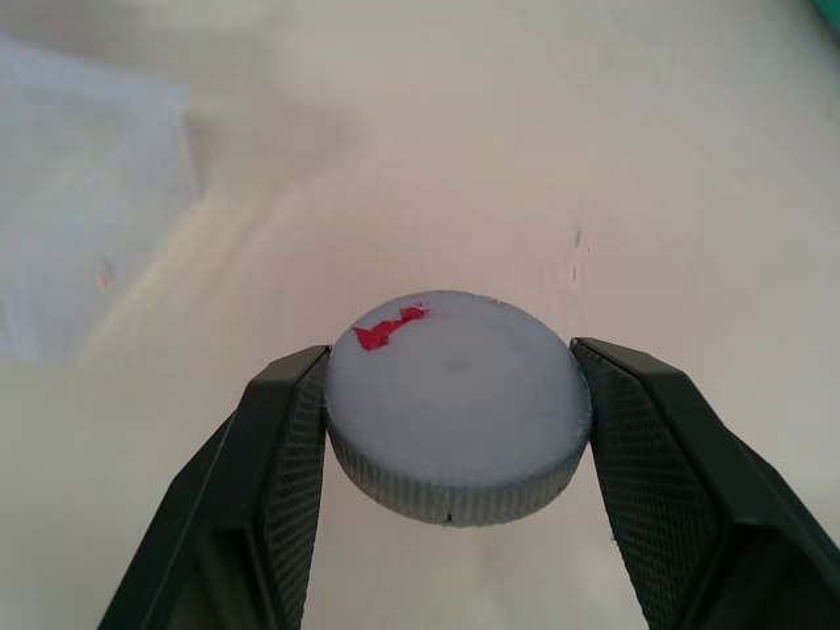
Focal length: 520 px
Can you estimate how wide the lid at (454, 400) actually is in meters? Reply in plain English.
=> To grasp the lid at (454, 400), the gripper must open about 0.045 m.
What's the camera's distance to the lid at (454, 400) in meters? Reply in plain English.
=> Measured from the camera, the lid at (454, 400) is 0.087 m away.
